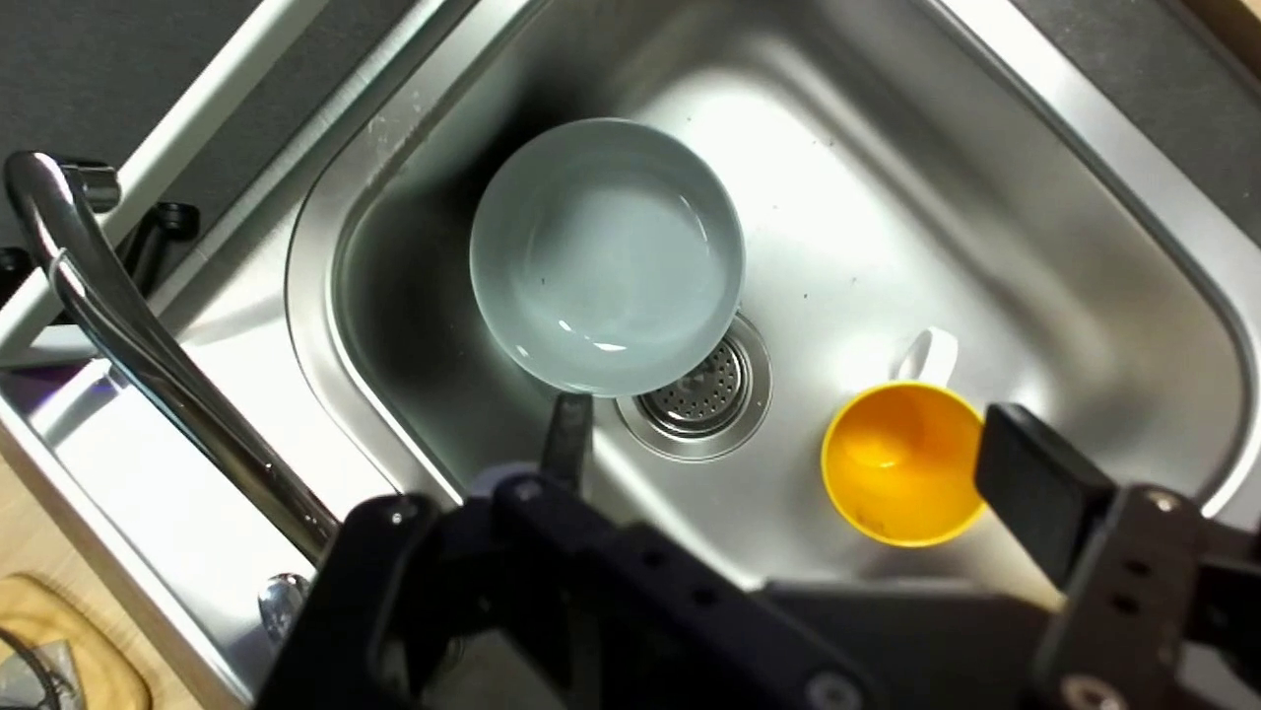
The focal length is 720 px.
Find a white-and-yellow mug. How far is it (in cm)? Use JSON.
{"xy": [902, 463], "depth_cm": 50.5}
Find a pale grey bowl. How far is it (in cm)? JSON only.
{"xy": [606, 255], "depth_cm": 52.2}
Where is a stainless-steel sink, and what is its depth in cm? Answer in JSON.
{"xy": [1063, 325], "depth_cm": 46.8}
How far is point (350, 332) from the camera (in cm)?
41.4
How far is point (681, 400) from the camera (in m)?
0.534
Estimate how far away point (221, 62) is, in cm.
33.3
